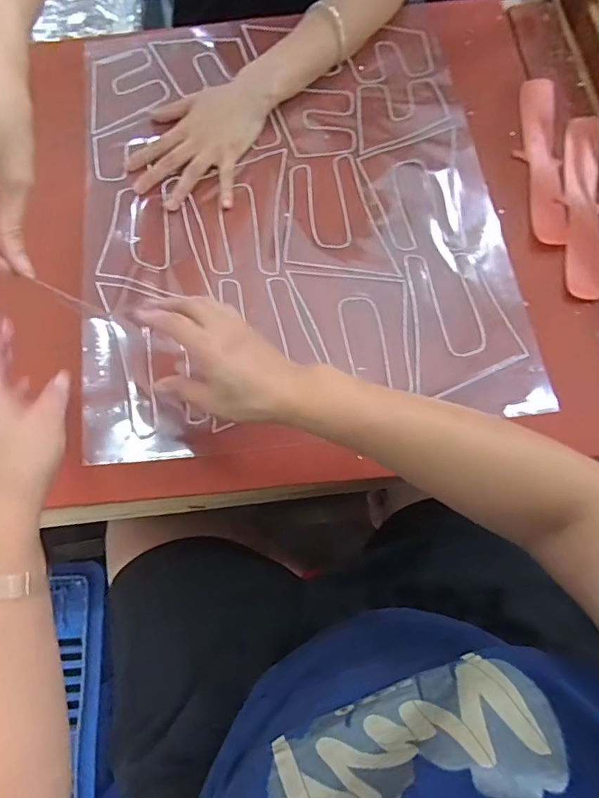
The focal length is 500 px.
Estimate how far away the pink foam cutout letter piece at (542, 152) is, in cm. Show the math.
Edges: (531, 80), (546, 245)
Actual size ≈ 18.7 cm
Size in pixels = √((546 − 531)² + (245 − 80)²) = 166 px
Depth = focal length × actual size / size in pixels = 500 × 18.7 / 166 = 56.3 cm
